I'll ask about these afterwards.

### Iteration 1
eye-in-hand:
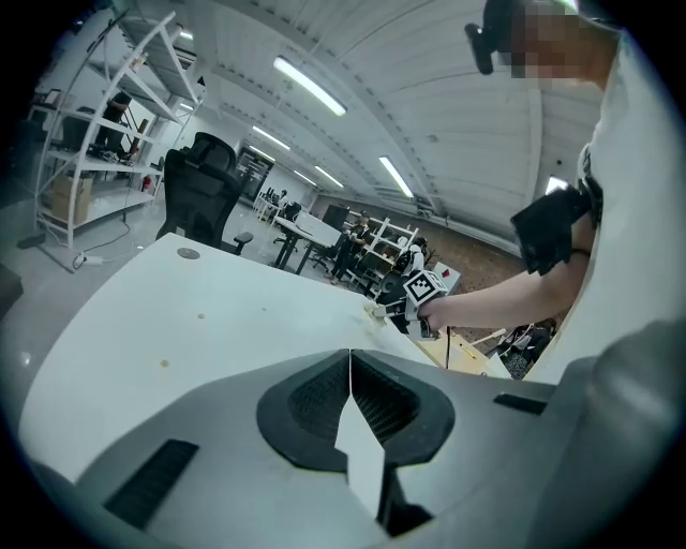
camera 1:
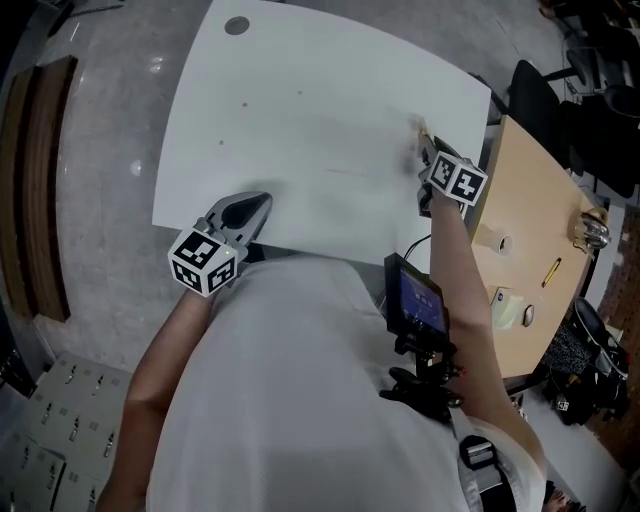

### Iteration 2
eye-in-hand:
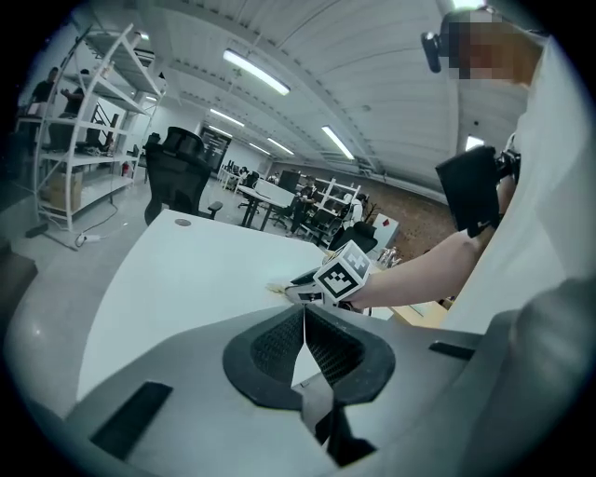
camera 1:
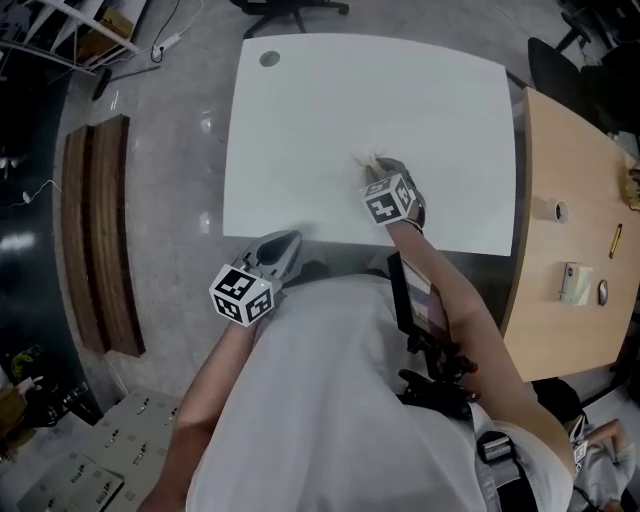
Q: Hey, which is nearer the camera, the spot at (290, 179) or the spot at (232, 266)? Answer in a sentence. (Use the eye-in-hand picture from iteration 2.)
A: The closer one is the spot at (232, 266).
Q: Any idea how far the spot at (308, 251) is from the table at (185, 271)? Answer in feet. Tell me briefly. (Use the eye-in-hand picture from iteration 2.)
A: Around 1.9 ft, point to point.
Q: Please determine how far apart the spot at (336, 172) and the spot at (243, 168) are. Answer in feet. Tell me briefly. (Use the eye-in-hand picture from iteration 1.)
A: Close to 11.0 ft.
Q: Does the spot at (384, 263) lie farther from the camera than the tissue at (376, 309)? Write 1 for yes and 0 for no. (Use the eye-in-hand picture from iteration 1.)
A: 1
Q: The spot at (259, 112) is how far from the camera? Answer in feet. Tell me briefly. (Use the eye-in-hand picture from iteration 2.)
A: Somewhere near 10.6 ft.
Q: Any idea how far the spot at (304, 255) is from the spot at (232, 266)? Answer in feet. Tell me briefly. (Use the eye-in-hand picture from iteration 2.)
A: Around 1.2 ft, point to point.
